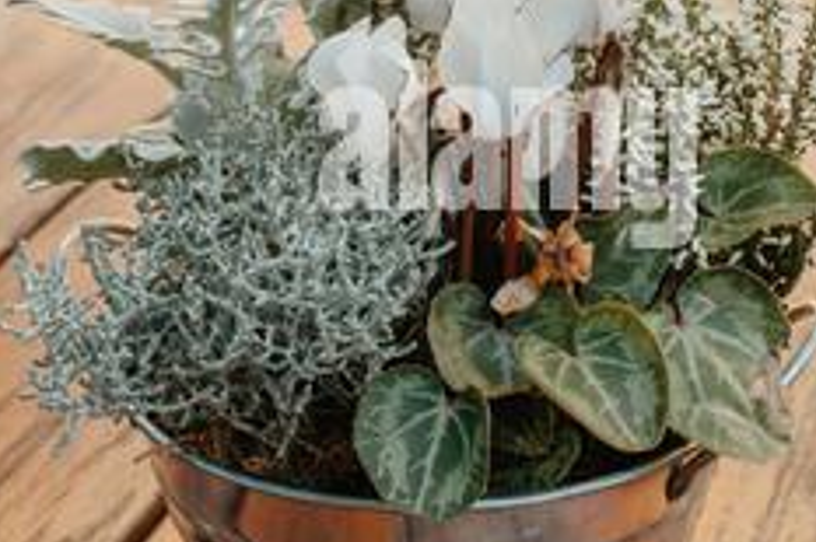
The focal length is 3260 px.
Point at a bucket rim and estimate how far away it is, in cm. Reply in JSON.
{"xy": [400, 508], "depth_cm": 102.3}
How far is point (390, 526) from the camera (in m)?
1.045
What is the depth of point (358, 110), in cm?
103.2
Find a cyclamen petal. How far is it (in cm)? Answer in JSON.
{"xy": [499, 54], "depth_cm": 101.1}
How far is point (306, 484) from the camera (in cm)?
107.4
